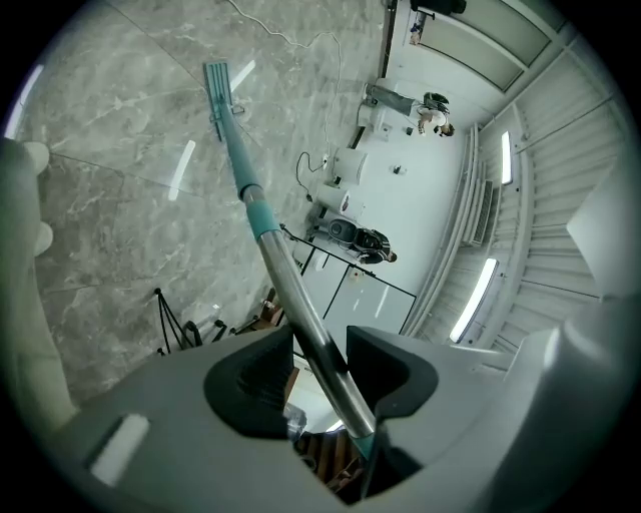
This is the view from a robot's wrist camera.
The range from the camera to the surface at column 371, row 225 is 2.8 metres.
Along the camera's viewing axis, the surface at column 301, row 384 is 3.2 metres out.
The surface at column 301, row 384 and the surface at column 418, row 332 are 3.1 metres apart.
